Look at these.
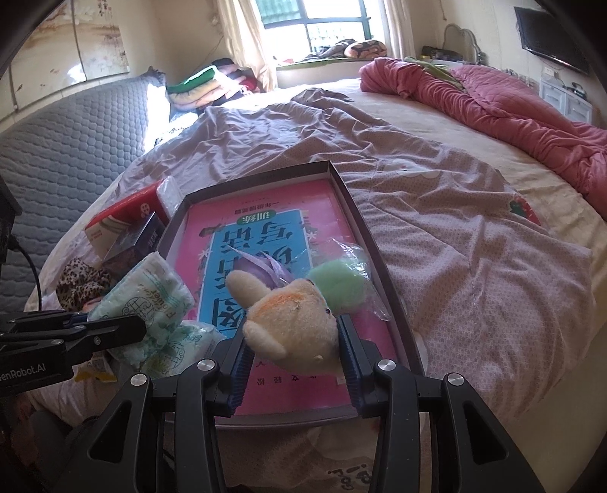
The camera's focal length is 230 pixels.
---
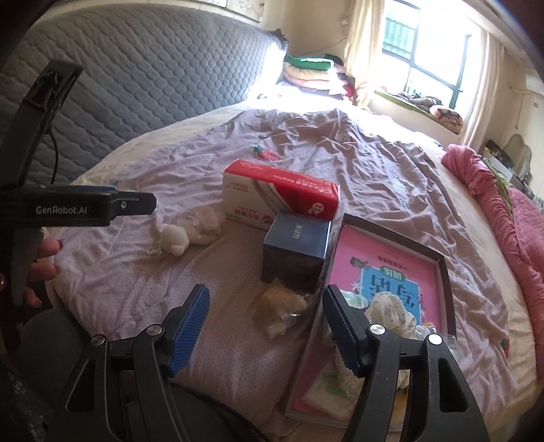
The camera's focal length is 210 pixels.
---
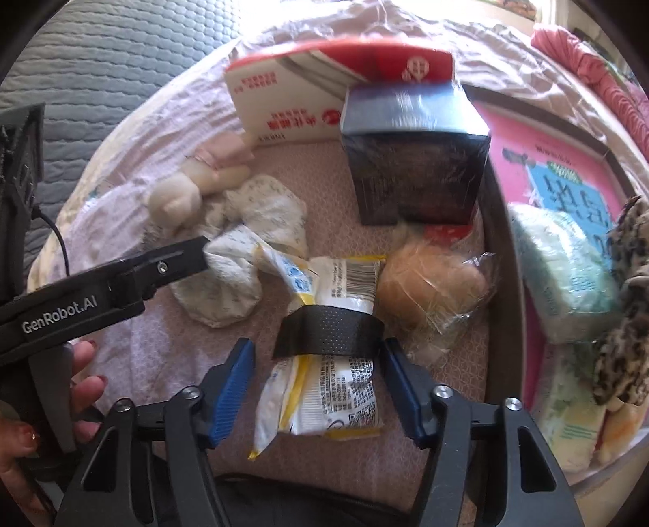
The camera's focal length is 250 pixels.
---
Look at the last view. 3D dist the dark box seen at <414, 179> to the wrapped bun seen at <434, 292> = 6.1 centimetres.
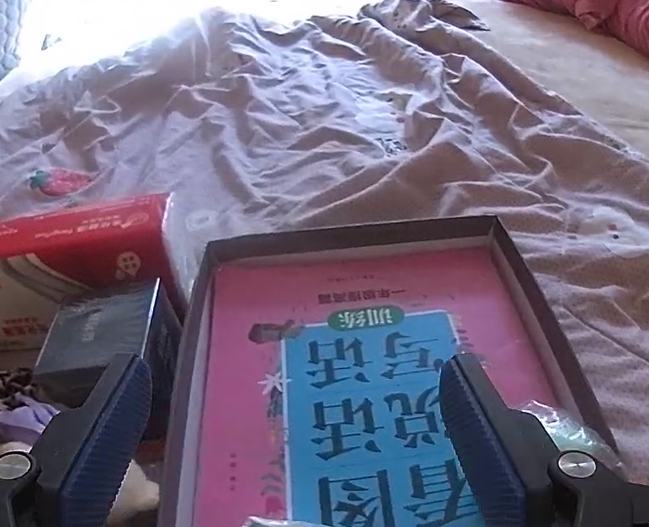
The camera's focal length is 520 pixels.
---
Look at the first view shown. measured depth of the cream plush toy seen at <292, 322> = 9.6 centimetres.
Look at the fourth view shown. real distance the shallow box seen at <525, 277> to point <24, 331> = 36.6 centimetres.
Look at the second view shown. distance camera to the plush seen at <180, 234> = 26.1 centimetres.
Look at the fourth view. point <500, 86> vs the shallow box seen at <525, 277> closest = The shallow box seen at <525, 277>.
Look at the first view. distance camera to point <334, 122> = 50.8 centimetres.
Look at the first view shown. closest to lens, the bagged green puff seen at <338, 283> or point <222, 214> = The bagged green puff seen at <338, 283>.
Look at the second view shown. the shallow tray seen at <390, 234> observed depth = 31.8 centimetres.
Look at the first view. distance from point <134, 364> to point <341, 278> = 15.5 centimetres.
